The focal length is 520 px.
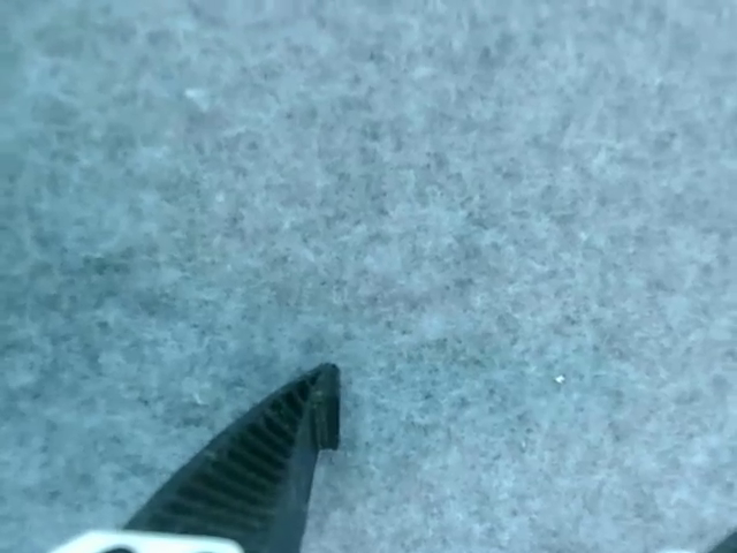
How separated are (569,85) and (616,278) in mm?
46

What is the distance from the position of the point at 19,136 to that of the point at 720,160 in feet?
0.511

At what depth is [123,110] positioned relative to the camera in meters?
0.106

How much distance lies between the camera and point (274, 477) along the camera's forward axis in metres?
0.088

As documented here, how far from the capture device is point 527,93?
0.119 m

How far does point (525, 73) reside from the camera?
119 mm

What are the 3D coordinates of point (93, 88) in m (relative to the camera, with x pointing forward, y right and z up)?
(0.105, -0.058, 0.038)

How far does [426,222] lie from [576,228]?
36 millimetres

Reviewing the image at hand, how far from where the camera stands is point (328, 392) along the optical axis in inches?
4.23

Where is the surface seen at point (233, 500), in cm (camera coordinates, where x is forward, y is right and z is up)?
(8.4, -2.4, -3.6)

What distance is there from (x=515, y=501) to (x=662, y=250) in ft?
0.226

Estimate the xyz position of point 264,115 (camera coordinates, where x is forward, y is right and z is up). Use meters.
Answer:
(0.110, -0.025, 0.034)

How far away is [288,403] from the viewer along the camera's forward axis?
10.2 centimetres

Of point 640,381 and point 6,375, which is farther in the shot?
point 640,381

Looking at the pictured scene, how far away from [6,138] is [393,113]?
0.258 feet

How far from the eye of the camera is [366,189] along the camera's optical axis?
0.114 metres

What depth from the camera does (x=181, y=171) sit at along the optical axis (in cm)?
10.8

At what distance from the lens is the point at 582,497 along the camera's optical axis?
12.4 centimetres

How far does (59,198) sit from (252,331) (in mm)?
47
